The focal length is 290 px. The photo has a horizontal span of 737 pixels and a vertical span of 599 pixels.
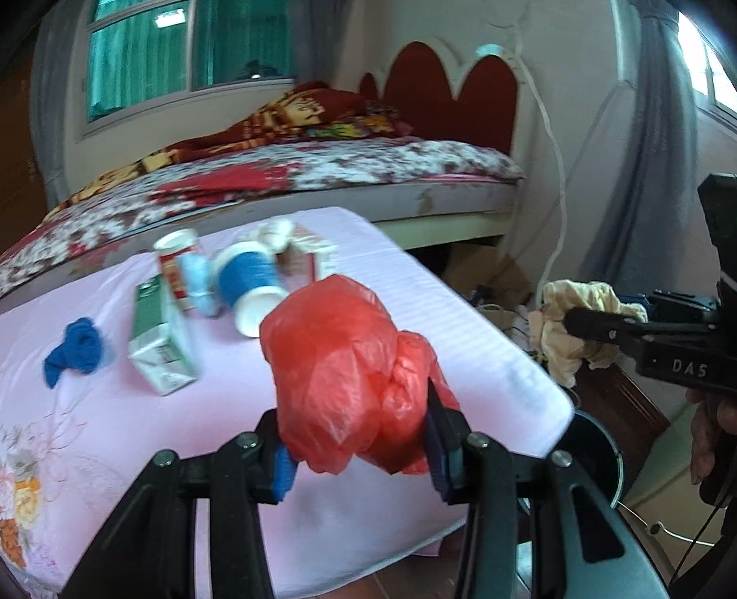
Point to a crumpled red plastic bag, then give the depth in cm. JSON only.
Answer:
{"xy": [342, 368], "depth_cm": 8.7}

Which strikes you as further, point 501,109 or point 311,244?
point 501,109

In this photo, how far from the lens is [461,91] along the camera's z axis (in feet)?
3.122

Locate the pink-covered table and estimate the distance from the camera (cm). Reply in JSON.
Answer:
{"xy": [418, 292], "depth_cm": 32.7}

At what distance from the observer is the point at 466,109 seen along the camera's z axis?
967mm

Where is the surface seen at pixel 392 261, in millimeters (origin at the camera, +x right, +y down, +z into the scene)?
(32, -51, 385)

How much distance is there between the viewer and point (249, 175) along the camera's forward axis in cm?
54.9

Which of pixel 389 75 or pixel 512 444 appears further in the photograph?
pixel 389 75

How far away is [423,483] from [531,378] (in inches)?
5.37

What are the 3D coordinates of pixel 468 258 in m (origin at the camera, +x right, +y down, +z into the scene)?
(0.369, -0.152, 1.028)

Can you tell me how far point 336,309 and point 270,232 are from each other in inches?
9.80

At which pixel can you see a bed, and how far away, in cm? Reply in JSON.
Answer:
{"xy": [285, 178], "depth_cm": 56.1}

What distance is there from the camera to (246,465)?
6.4cm

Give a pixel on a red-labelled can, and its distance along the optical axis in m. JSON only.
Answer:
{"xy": [178, 258], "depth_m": 0.255}

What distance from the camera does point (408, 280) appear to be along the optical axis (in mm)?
348

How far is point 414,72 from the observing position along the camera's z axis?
1.153 m

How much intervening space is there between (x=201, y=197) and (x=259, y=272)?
38.7 cm

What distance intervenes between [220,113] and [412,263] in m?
1.873

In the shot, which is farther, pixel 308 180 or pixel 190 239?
pixel 308 180

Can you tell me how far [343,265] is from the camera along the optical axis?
37.5 cm

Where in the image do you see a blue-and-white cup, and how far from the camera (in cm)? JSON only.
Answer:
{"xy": [249, 285], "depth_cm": 24.4}

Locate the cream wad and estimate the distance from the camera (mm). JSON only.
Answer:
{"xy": [558, 338], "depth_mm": 148}

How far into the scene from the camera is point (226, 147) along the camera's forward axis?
3.684 ft
